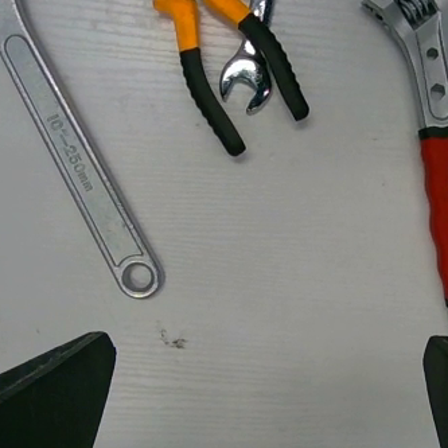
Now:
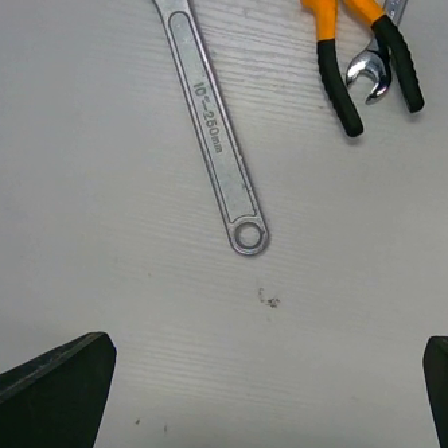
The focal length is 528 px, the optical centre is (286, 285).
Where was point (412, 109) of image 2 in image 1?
[297, 117]
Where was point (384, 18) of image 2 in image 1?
[250, 17]
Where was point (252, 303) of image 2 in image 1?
[156, 347]
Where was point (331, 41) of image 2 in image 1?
[195, 49]
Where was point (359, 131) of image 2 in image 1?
[241, 148]
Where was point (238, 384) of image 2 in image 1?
[156, 433]
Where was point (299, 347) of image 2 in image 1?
[214, 387]
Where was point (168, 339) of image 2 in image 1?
hidden
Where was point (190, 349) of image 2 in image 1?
hidden
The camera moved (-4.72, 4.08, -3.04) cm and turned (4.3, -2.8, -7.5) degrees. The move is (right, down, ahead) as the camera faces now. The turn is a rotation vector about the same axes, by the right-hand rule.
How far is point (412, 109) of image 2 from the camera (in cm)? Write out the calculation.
Match in image 1: (297, 117)
Lens distortion: small
Corrected for the turn = (297, 117) rotated by (-4.3, 2.8, 7.5) degrees = (341, 164)
Shift in x = 341 - 412 = -71 px
Pixels from centre = 341 - 286 = 55 px
Depth = (focal length · move right - pixels from centre · move ahead) / shift = (528 · (-4.72) - 55 · (-3.04)) / (-71) = (-2492.16 - (-167.2)) / (-71) = -2324.96 / (-71) = 32.7 cm
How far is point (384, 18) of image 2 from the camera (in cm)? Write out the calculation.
Match in image 1: (250, 17)
Lens distortion: small
Corrected for the turn = (250, 17) rotated by (-4.3, 2.8, 7.5) degrees = (308, 64)
Shift in x = 308 - 384 = -76 px
Pixels from centre = 308 - 286 = 22 px
Depth = (focal length · move right - pixels from centre · move ahead) / shift = (528 · (-4.72) - 22 · (-3.04)) / (-76) = (-2492.16 - (-66.88)) / (-76) = -2425.28 / (-76) = 31.9 cm
